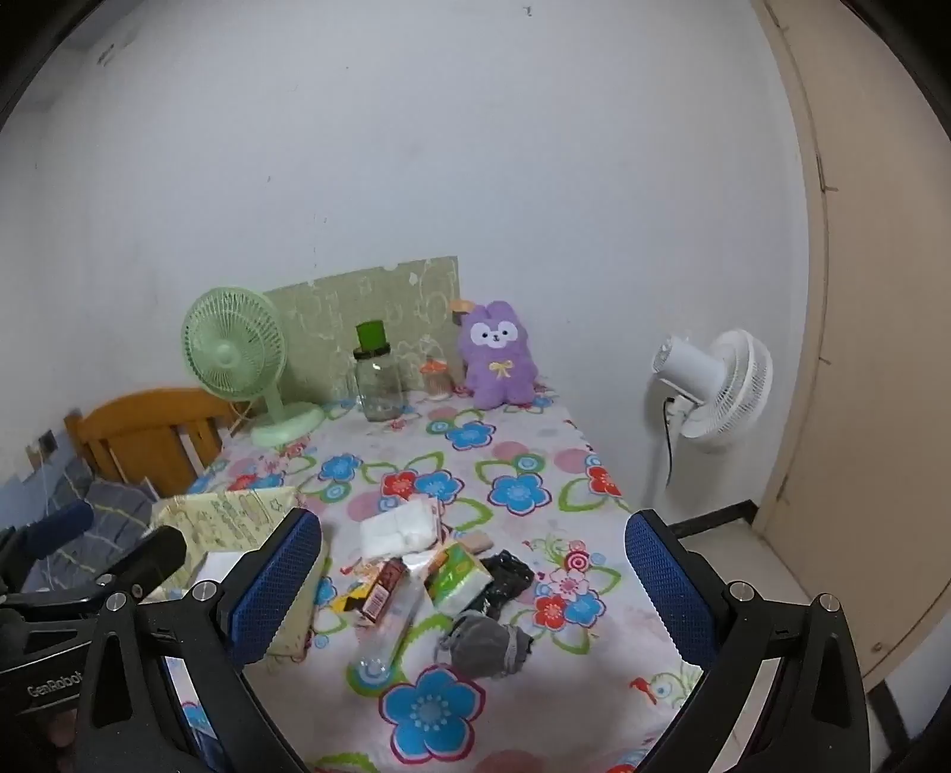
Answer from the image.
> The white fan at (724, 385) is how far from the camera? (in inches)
24.5
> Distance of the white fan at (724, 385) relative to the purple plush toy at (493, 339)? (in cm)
49.0
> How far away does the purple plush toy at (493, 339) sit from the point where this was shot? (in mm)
681
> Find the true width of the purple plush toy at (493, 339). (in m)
0.121
